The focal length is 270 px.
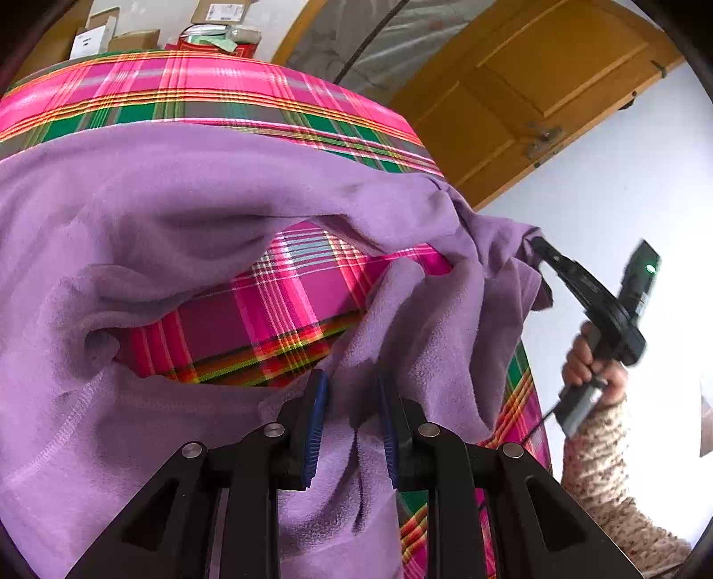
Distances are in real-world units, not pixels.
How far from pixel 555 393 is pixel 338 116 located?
4.213 feet

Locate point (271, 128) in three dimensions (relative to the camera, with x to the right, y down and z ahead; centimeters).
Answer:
(-8.1, -17.3, 21.8)

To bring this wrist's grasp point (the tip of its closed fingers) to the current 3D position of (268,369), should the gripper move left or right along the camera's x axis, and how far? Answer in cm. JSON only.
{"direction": "left", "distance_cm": 4.6}

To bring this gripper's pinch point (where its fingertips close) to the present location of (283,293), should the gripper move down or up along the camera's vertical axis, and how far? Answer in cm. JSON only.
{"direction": "up", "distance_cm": 4.2}

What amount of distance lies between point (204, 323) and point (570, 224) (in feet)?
4.178

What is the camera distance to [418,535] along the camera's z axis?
5.38 inches

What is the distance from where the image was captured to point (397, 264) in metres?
0.178

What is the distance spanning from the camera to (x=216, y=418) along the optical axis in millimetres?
109

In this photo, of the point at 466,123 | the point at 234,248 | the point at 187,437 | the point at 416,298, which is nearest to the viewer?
the point at 187,437

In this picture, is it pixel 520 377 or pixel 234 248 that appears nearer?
pixel 234 248

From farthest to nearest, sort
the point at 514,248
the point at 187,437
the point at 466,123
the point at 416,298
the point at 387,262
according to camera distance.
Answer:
1. the point at 466,123
2. the point at 514,248
3. the point at 387,262
4. the point at 416,298
5. the point at 187,437

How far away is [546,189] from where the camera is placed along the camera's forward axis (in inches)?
36.21

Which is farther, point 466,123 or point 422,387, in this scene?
point 466,123

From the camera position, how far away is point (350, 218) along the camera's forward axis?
0.512ft

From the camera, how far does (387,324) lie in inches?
5.82

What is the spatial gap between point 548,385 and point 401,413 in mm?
1273

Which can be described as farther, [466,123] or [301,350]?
[466,123]

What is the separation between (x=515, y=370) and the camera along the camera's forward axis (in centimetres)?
28.4

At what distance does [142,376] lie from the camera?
0.323 ft

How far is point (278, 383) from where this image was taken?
5.45 inches

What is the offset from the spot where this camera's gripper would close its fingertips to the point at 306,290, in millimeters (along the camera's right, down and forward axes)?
(-30, -45, 41)

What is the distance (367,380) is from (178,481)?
93 millimetres

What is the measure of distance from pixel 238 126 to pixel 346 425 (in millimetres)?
254

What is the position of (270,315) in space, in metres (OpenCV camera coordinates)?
(-0.048, 0.005, 0.151)

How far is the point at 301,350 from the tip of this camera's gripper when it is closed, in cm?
3.9

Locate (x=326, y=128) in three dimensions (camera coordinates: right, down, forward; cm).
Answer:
(-3.3, -20.7, 27.1)

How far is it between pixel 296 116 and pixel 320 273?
0.207m
